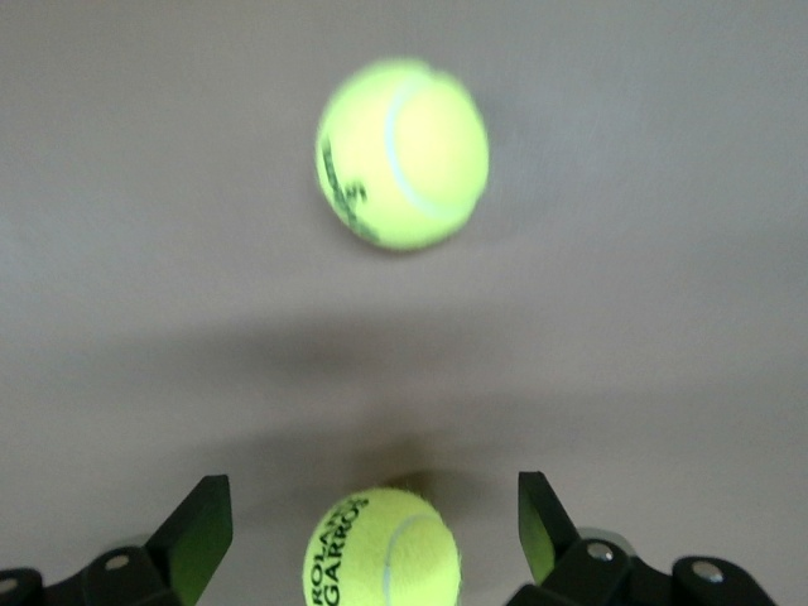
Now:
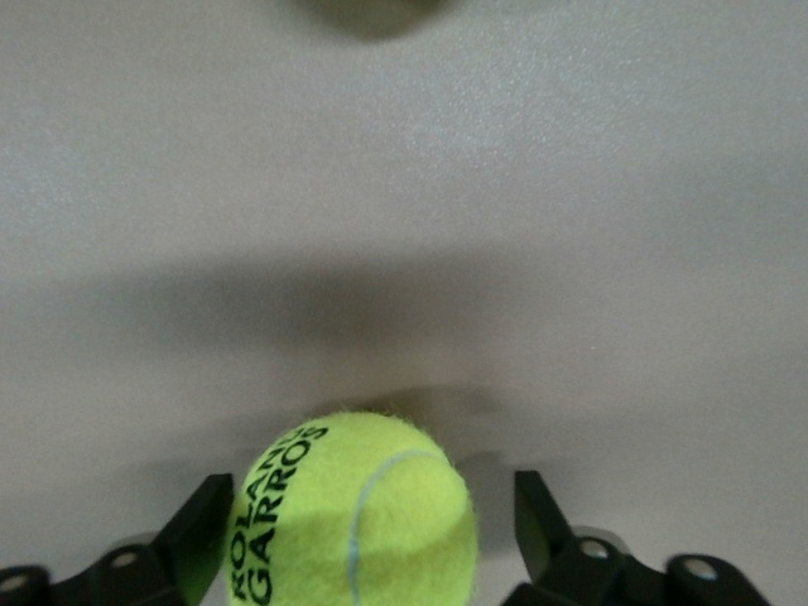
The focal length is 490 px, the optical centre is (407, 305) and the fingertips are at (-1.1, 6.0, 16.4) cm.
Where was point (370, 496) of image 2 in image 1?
[396, 542]
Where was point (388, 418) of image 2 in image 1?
[405, 493]
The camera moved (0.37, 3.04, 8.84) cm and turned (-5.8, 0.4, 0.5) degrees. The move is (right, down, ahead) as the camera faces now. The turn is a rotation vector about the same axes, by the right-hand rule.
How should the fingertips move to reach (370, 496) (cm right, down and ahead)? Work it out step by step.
Match in image 1: (396, 542)
Lens distortion: small
With the camera's turn undone = (396, 542) rotated by (5.8, -0.4, -0.5) degrees = (395, 484)
Parallax in x = 395 - 370 = 25 px
Pixels from centre = 395 - 407 = -12 px
Depth = (focal length * move right - pixels from centre * move ahead) / parallax = (490 * 0.37 - (-12) * 8.84) / 25 = (181.3 - (-106.08)) / 25 = 287.38 / 25 = 11.5 cm
Right of the camera = (x - centre x) * depth / focal length = (370 - 407) * 11.5 / 490 = -0.9 cm
Down from the camera = (y - centre y) * depth / focal length = (496 - 305) * 11.5 / 490 = 4.5 cm
Offset = (right, down, depth) - fingertips = (-0.9, 4.5, 11.5) - (-1.1, 6.0, 16.4) = (0.2, -1.5, -4.9) cm
Between the fingers? no
